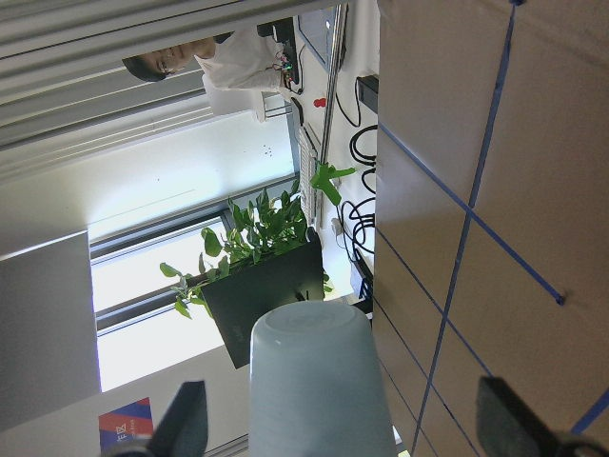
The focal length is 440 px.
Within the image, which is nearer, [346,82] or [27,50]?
[27,50]

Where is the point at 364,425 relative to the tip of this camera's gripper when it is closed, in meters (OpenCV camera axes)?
(0.012, 0.023, 0.021)

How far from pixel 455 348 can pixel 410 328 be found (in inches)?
6.60

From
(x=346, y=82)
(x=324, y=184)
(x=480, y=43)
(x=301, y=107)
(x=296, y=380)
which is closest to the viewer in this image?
(x=296, y=380)

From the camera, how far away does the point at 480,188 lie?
52.9 centimetres

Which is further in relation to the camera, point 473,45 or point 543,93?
point 473,45

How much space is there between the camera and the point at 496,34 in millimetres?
422

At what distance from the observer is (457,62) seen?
0.488 metres

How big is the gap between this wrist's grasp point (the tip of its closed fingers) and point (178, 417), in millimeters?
62

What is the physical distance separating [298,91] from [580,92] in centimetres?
102.1

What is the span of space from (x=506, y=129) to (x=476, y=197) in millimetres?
109

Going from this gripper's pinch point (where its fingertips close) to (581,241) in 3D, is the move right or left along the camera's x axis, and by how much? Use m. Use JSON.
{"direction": "right", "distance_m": 0.244}

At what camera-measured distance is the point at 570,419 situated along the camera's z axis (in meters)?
0.518

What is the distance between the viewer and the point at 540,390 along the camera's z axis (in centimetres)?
55.5

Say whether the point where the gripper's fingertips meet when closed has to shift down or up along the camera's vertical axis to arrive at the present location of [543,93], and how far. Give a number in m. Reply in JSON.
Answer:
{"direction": "up", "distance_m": 0.178}

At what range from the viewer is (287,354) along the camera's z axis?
0.605 ft

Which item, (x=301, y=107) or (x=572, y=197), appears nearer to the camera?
(x=572, y=197)

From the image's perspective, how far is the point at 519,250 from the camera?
1.641 feet

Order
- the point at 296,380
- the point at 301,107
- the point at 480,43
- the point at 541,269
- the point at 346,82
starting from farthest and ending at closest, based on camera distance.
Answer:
the point at 301,107
the point at 346,82
the point at 541,269
the point at 480,43
the point at 296,380

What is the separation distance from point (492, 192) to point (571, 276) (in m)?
0.123

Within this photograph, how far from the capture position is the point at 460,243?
61.3cm

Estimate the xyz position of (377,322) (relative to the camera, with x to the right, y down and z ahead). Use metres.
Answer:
(0.176, 0.233, 1.102)

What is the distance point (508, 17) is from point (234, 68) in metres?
1.289

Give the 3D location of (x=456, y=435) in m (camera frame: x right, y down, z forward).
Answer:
(0.295, 0.408, 0.870)

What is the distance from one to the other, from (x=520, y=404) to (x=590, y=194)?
1.083 ft

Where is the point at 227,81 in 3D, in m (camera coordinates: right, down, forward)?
(-0.285, -0.533, 1.604)

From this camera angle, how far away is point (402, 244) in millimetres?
795
